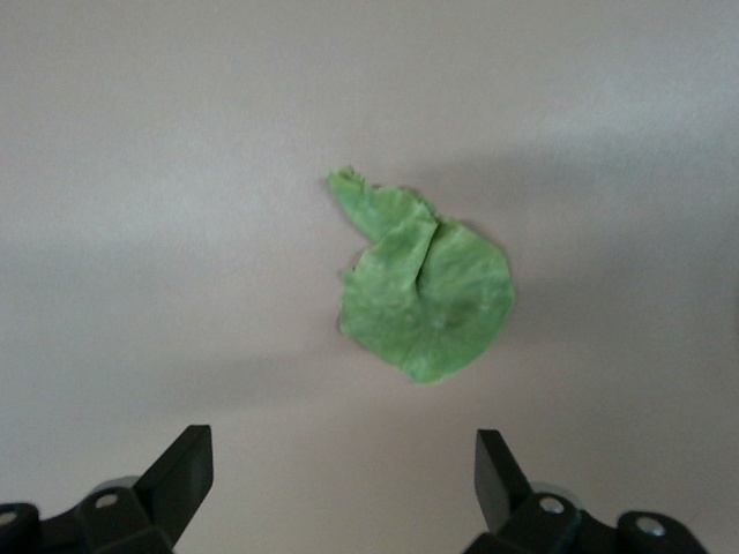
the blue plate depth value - not in frame
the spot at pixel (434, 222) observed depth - 27 centimeters
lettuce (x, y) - (425, 289)
